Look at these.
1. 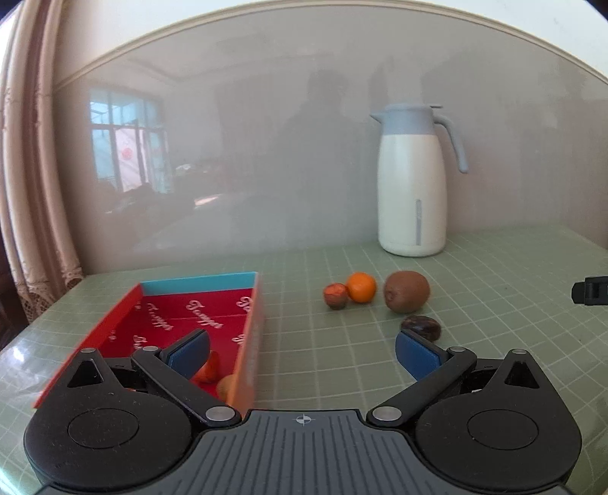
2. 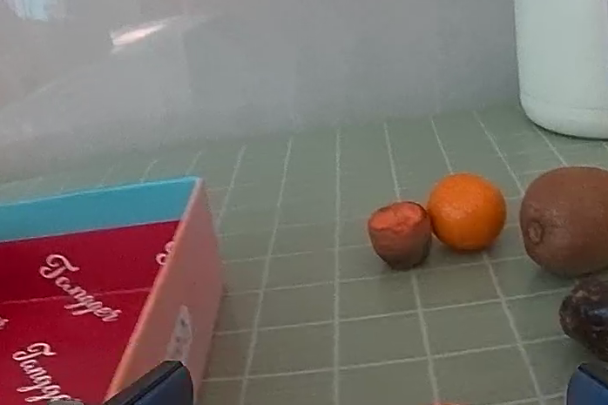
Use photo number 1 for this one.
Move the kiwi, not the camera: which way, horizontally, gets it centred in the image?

Left.

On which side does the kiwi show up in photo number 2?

Right.

